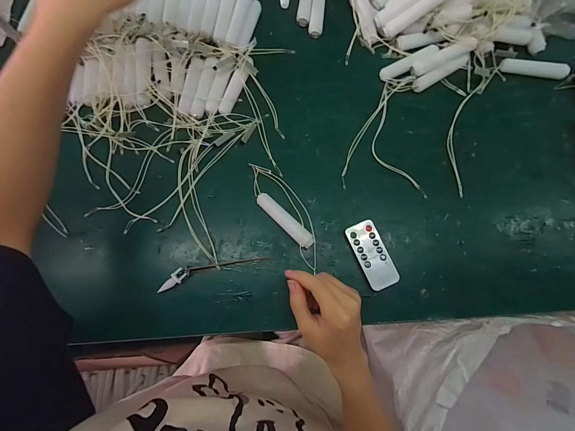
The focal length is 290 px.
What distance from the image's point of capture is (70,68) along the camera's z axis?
255 millimetres

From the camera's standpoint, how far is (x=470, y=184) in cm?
39.0

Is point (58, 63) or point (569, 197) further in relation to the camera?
point (569, 197)

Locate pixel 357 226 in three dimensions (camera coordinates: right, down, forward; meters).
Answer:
(0.090, 0.013, 0.374)

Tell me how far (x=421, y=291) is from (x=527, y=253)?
0.504 ft

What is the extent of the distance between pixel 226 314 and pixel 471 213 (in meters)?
0.342

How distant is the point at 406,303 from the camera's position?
360 millimetres

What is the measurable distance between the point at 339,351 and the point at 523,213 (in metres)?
0.309

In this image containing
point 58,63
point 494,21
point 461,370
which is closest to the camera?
point 58,63

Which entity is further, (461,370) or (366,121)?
(366,121)

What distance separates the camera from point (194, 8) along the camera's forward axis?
41.0cm

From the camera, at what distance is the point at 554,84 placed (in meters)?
0.429

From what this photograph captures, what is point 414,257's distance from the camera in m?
0.374

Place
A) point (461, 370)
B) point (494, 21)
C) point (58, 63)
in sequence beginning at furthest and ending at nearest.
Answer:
1. point (494, 21)
2. point (461, 370)
3. point (58, 63)

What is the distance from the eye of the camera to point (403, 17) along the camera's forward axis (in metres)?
0.409

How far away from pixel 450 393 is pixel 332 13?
0.545 meters

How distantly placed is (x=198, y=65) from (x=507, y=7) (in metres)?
0.419

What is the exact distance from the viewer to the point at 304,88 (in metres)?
0.422

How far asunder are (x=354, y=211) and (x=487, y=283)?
0.188 metres

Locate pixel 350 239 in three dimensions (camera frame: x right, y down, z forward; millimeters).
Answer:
(80, 31, 371)

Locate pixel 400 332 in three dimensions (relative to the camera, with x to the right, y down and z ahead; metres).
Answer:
(0.184, 0.192, 0.480)

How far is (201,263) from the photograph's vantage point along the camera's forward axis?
14.53 inches
